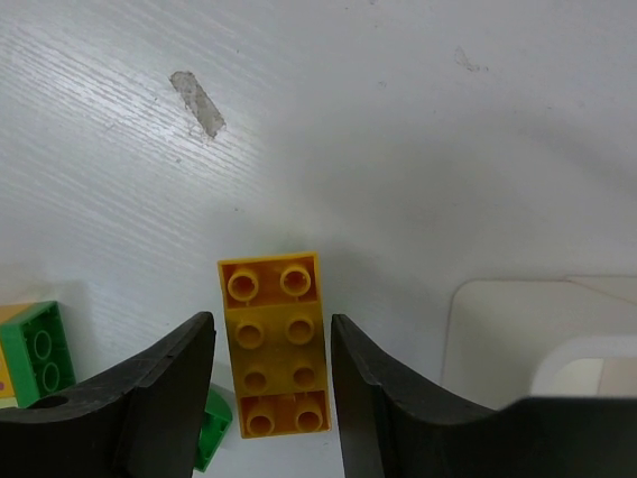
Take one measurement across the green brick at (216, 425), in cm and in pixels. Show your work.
Real size ≈ 3.2 cm
Opposite edges: (208, 466), (222, 397)
Apparent size = √((222 − 208)² + (466 − 397)²) = 70 px
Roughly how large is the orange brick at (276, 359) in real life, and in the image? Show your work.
Real size ≈ 5.8 cm
Opposite edges: (267, 257), (283, 435)
Apparent size = √((283 − 267)² + (435 − 257)²) = 179 px
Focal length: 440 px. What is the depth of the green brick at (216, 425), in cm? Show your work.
Distance = focal length × real size / apparent size = 440 × 3.2 / 70 = 20.1 cm
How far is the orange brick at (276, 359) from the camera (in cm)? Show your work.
Distance = focal length × real size / apparent size = 440 × 5.8 / 179 = 14.3 cm
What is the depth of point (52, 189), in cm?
19.4
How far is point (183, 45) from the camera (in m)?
0.182
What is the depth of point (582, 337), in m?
0.118
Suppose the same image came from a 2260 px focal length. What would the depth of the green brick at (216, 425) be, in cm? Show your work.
Distance = focal length × real size / apparent size = 2260 × 3.2 / 70 = 103.3 cm
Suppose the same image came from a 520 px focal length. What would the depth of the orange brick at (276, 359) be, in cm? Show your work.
Distance = focal length × real size / apparent size = 520 × 5.8 / 179 = 16.8 cm
